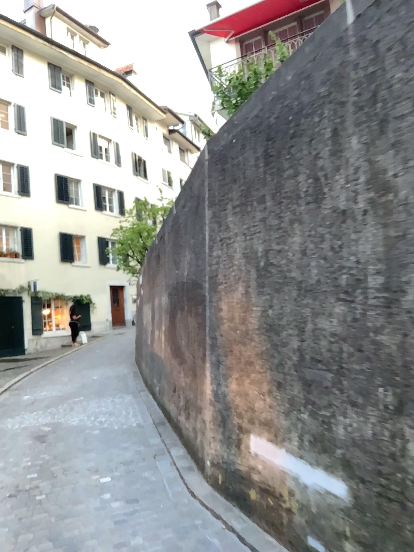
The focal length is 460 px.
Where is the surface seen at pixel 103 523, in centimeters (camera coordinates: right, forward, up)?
(-69, 311, -170)

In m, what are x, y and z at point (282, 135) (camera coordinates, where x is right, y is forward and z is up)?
(0.48, 2.89, 0.84)

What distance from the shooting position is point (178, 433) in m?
4.80

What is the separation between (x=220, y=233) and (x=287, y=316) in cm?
117

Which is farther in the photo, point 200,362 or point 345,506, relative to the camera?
point 200,362

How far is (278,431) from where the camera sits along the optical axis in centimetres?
272

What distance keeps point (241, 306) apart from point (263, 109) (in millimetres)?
1345

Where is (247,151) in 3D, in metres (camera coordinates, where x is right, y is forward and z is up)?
(0.30, 3.30, 0.85)

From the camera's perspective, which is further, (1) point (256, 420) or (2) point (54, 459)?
(2) point (54, 459)

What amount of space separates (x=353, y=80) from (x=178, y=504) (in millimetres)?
2953

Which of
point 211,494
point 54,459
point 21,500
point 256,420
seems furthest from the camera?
point 54,459

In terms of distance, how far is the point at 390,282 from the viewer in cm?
202

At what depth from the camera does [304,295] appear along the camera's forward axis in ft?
8.54

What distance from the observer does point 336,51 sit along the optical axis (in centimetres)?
247

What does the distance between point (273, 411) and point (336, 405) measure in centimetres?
59

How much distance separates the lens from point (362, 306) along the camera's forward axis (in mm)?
2172

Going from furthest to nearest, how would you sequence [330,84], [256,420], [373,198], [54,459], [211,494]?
[54,459] > [211,494] > [256,420] > [330,84] > [373,198]

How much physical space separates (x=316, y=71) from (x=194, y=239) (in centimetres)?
215

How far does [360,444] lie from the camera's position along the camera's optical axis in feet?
6.94

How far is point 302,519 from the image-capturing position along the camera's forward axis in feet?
8.07

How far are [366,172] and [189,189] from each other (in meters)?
2.92

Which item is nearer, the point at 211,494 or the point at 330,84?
the point at 330,84

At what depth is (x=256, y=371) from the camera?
301 centimetres
